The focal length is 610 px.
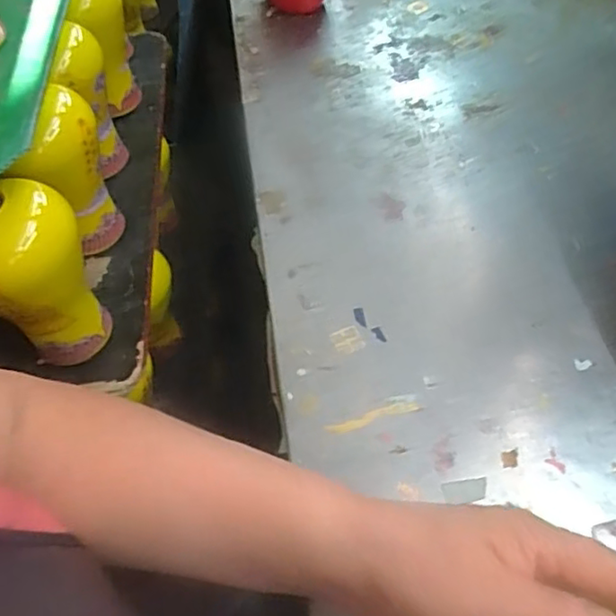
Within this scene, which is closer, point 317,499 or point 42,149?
point 317,499

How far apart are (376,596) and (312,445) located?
157mm

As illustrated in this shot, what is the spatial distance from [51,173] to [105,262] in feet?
0.44

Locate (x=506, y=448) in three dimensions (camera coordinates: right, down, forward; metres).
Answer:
(0.136, 0.095, 0.421)

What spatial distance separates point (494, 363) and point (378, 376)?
8.7 centimetres

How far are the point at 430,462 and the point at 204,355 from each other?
0.55 m

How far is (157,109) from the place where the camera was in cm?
79.7

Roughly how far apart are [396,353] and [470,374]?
0.188ft

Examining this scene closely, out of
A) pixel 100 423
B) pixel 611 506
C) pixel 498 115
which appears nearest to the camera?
pixel 100 423

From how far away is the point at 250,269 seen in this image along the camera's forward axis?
92.8 cm

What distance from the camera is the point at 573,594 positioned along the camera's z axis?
268 mm

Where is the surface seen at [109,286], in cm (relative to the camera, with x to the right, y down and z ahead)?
(-20.2, -2.3, 63.6)

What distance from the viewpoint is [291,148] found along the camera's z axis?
24.98 inches

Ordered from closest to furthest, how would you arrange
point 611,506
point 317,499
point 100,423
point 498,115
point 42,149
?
point 317,499, point 100,423, point 611,506, point 42,149, point 498,115

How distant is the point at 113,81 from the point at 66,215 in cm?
34.2

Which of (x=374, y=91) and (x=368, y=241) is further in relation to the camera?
(x=374, y=91)

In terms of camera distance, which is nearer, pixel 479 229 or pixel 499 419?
pixel 499 419

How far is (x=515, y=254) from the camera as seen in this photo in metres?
0.52

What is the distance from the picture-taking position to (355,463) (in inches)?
16.73

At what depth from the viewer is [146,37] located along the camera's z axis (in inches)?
34.37

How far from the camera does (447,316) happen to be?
0.48 m

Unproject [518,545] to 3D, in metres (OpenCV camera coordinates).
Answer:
(0.094, 0.105, 0.279)

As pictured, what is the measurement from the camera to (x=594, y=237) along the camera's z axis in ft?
1.74
